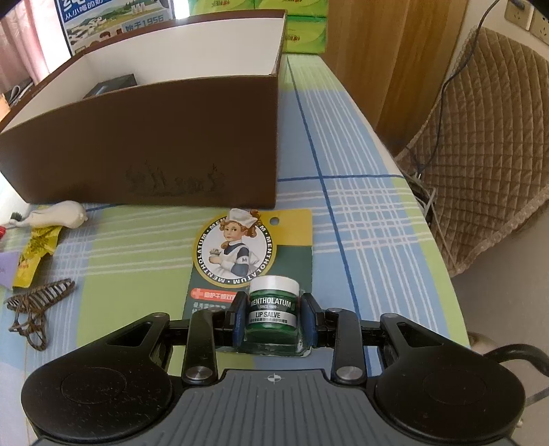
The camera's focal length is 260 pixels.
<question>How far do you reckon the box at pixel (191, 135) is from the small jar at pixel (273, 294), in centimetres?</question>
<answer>Estimated: 11 centimetres.</answer>
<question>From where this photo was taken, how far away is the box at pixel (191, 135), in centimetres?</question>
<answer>The box at pixel (191, 135) sits about 15 centimetres away.</answer>
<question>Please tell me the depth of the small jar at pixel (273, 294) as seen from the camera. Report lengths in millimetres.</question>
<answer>Depth: 128 millimetres.</answer>
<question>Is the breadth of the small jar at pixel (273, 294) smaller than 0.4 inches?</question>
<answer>no</answer>
